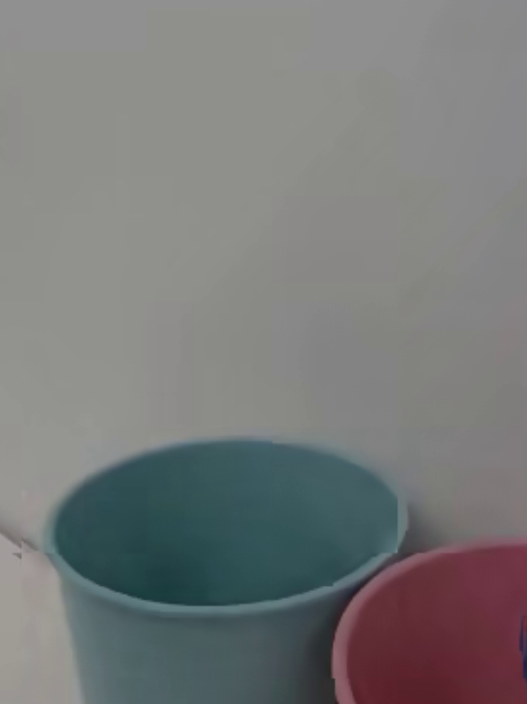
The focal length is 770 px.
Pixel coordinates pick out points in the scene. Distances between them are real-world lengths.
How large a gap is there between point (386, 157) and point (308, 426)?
0.495ft

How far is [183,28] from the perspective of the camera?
433 millimetres

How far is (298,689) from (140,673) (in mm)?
63

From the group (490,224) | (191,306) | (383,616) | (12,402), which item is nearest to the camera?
(383,616)

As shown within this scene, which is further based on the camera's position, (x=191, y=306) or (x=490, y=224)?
(x=191, y=306)

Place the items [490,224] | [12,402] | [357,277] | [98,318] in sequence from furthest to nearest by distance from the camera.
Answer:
[12,402], [98,318], [357,277], [490,224]

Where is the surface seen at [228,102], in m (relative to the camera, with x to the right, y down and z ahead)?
(-0.019, -0.131, 0.423)

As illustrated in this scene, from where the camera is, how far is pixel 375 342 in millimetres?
386

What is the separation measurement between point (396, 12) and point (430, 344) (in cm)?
14.2

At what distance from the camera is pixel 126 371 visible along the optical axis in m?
0.551

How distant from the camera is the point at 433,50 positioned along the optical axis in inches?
13.13

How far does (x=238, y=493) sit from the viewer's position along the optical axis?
42.4cm

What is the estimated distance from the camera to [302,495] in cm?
41.3

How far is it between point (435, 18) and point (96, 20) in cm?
24.0

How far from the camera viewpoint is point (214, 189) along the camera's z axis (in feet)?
1.460

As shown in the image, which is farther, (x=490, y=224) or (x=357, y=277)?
(x=357, y=277)

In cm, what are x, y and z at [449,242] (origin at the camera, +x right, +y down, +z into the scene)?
(8.1, -4.7, 34.7)

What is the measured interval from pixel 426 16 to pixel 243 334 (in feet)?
0.630

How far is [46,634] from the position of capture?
2.015 feet

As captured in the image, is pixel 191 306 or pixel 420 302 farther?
pixel 191 306

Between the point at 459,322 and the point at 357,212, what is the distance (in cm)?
7.3

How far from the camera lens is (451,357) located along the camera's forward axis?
0.357 meters

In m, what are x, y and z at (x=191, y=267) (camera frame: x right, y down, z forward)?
(-0.044, -0.050, 0.474)
